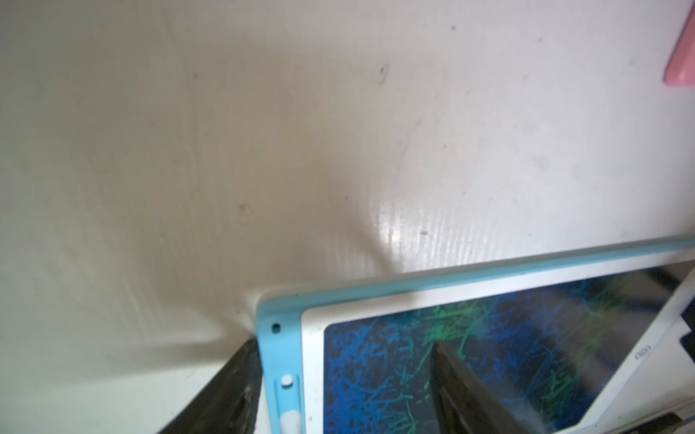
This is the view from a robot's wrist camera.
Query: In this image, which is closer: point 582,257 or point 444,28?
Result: Point 444,28
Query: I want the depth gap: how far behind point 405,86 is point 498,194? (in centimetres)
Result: Roughly 2.4 cm
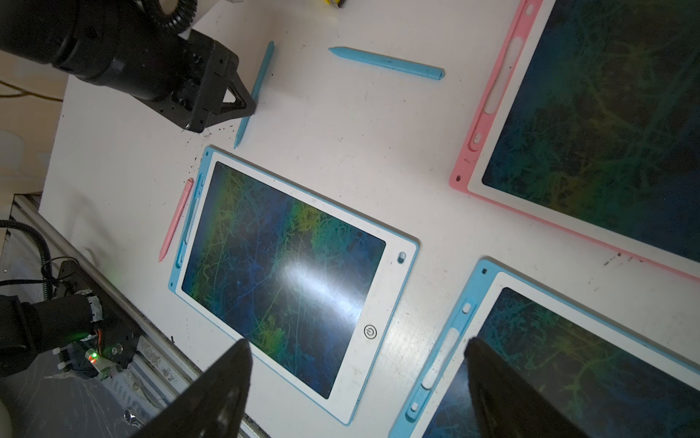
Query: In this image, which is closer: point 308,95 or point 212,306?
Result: Point 308,95
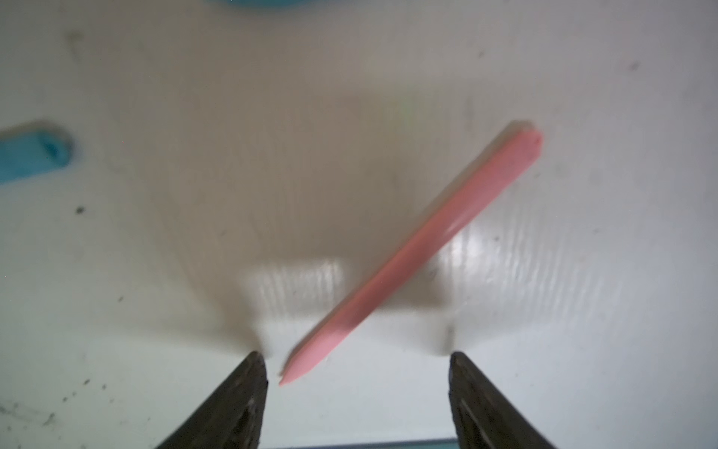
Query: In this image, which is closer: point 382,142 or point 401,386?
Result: Point 382,142
